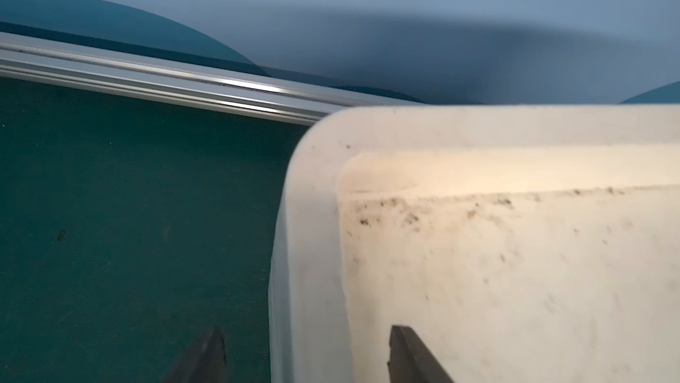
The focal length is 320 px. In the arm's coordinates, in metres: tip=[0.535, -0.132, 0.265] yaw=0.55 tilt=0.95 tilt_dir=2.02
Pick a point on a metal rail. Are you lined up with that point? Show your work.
Metal rail: at (101, 77)
Where the gripper would land if lowered vertically: (274, 324)
Offset right in the picture ~ -0.181 m
Offset up in the picture ~ 0.204 m
Picture right, in the arm's axes = (cos(yaw), sin(yaw)) = (cos(0.55), sin(0.55)) = (0.853, 0.523)
Picture up, in the arm's axes = (-sin(yaw), cos(yaw)) = (-0.523, 0.853)
Move = offset right * picture right + offset up * picture up = -0.181 * (0.853, 0.523) + 0.204 * (-0.523, 0.853) = (-0.261, 0.079) m
Goal = tip + move = (0.535, -0.132) + (-0.261, 0.079) = (0.274, -0.053) m
Length of the move = sqrt((-0.261)**2 + 0.079**2) = 0.273 m
Lined up (within 0.02 m)? 0.273 >= 0.02, so no
